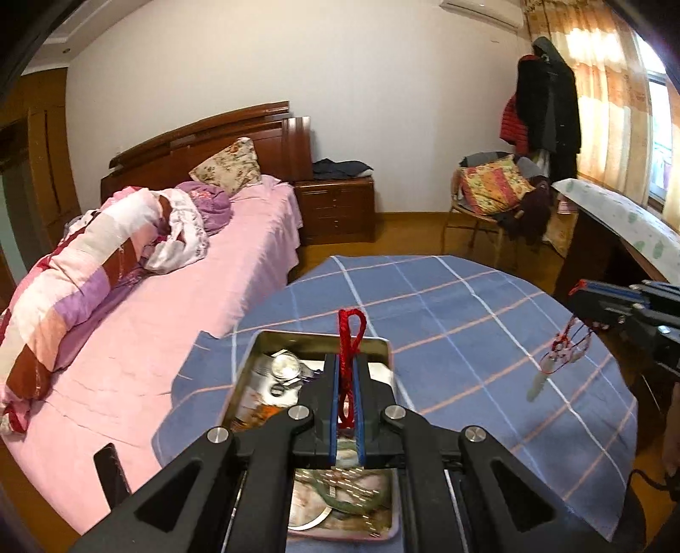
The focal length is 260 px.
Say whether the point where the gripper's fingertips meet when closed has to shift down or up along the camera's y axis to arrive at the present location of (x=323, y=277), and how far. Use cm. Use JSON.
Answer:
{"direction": "up", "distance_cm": 6.1}

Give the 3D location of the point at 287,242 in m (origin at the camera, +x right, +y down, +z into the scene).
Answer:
(-0.270, -0.255, 1.259)

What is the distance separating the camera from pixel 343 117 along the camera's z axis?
1638mm

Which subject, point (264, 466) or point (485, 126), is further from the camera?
point (485, 126)

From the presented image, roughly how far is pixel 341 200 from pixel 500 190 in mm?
1003

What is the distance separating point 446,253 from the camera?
1677 mm

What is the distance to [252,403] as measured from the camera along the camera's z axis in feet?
0.797

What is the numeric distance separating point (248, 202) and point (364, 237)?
835 millimetres

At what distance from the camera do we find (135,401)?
1.238ft

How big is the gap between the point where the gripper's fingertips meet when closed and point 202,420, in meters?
0.204

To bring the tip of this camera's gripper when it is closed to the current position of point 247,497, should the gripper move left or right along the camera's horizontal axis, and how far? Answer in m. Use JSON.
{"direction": "left", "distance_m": 0.022}

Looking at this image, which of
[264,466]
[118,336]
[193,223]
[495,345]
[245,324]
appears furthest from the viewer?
[193,223]

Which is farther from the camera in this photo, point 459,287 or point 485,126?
point 485,126

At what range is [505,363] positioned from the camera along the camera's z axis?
276mm

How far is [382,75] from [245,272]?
70.69 inches

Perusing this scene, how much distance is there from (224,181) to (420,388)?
161.2 centimetres

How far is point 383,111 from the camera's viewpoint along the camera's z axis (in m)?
1.622

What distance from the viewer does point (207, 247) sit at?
922 millimetres

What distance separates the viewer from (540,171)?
1071mm

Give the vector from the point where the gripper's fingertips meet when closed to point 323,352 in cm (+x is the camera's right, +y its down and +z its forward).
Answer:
(-2.1, 3.1, 15.8)

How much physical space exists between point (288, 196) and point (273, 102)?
33.87 inches

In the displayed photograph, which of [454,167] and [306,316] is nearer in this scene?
[306,316]

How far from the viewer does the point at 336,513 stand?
159 mm

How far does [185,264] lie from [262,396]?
76.9 centimetres

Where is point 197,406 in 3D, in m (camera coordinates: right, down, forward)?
(-0.163, 0.126, 0.241)

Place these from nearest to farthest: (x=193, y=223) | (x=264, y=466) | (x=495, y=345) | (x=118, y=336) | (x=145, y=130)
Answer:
1. (x=264, y=466)
2. (x=495, y=345)
3. (x=118, y=336)
4. (x=193, y=223)
5. (x=145, y=130)

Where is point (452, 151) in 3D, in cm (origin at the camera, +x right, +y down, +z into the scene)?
(91.5, -119.0, 181.6)
